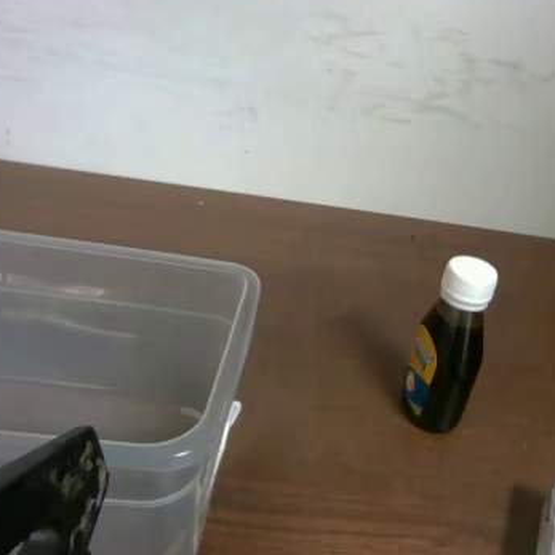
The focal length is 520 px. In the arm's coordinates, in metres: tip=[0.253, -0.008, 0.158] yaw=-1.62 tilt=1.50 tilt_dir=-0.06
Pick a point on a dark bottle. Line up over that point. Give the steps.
Dark bottle: pixel (443, 370)
Spot straight below the gripper: below the picture
Offset right in the picture ≈ 0.071 m
Offset up in the picture ≈ 0.178 m
Picture right, in the arm's axes = (cos(yaw), sin(yaw)) = (cos(-1.62), sin(-1.62)) = (-0.049, -0.999)
Picture up, in the arm's axes = (-sin(yaw), cos(yaw)) = (0.999, -0.049)
Move = offset right × picture right + offset up × picture up = 0.071 × (-0.049, -0.999) + 0.178 × (0.999, -0.049) = (0.174, -0.080) m
Target = tip + move = (0.253, -0.008) + (0.174, -0.080) = (0.427, -0.088) m
Length of the move = √(0.174² + (-0.080)²) = 0.192 m
Already lined up (within 0.02 m)? 0.192 ≥ 0.02, so no
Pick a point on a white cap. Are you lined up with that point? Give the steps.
White cap: pixel (472, 275)
Spot straight below the gripper: below the picture
Offset right in the picture ≈ 0.075 m
Offset up in the picture ≈ 0.189 m
Picture right, in the arm's axes = (cos(yaw), sin(yaw)) = (cos(-1.62), sin(-1.62)) = (-0.049, -0.999)
Picture up, in the arm's axes = (-sin(yaw), cos(yaw)) = (0.999, -0.049)
Move = offset right × picture right + offset up × picture up = 0.075 × (-0.049, -0.999) + 0.189 × (0.999, -0.049) = (0.185, -0.084) m
Target = tip + move = (0.253, -0.008) + (0.185, -0.084) = (0.438, -0.092) m
Length of the move = √(0.185² + (-0.084)²) = 0.203 m
Lined up (within 0.02 m)? 0.203 ≥ 0.02, so no
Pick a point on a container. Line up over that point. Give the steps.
Container: pixel (27, 336)
Spot straight below the gripper: below the picture
Offset right in the picture ≈ -0.172 m
Offset up in the picture ≈ 0.172 m
Picture right, in the arm's axes = (cos(yaw), sin(yaw)) = (cos(-1.62), sin(-1.62)) = (-0.049, -0.999)
Picture up, in the arm's axes = (-sin(yaw), cos(yaw)) = (0.999, -0.049)
Move = offset right × picture right + offset up × picture up = -0.172 × (-0.049, -0.999) + 0.172 × (0.999, -0.049) = (0.180, 0.163) m
Target = tip + move = (0.253, -0.008) + (0.180, 0.163) = (0.433, 0.155) m
Length of the move = √(0.180² + 0.163²) = 0.243 m
Already lined up (within 0.02 m)? 0.243 ≥ 0.02, so no
